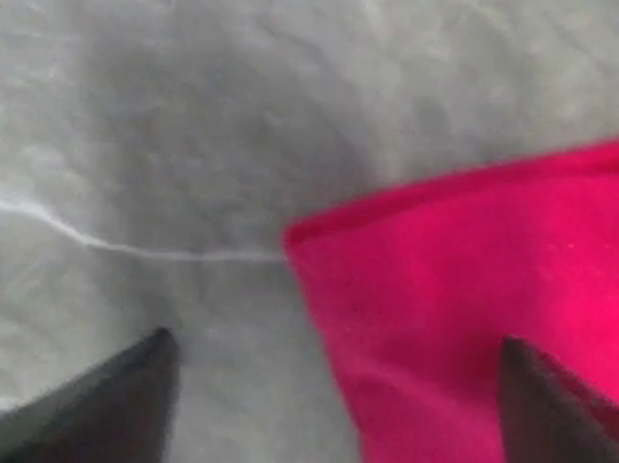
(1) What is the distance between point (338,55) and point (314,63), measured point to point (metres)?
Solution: 0.004 metres.
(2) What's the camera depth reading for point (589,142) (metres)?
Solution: 0.136 metres.
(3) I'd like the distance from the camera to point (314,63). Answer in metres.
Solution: 0.130 metres.
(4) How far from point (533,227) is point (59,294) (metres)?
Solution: 0.087 metres.
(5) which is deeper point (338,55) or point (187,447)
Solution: Point (187,447).
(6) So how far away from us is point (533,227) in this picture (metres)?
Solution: 0.142 metres.
